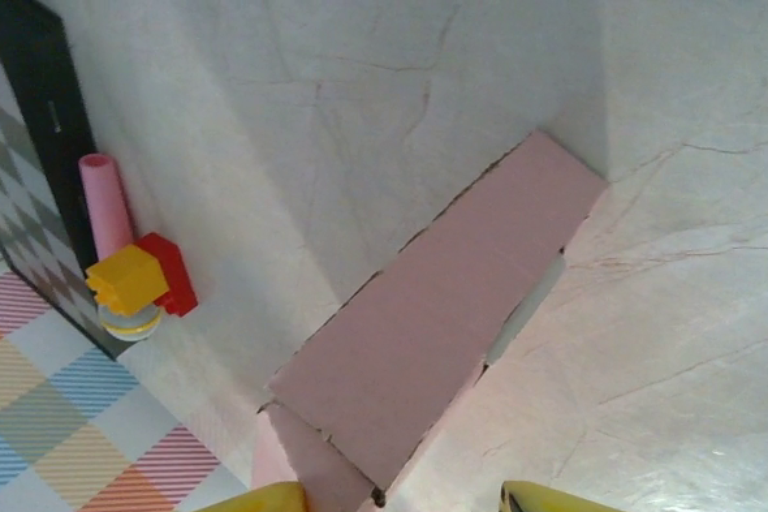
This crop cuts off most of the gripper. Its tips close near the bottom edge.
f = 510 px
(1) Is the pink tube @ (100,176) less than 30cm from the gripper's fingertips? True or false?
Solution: false
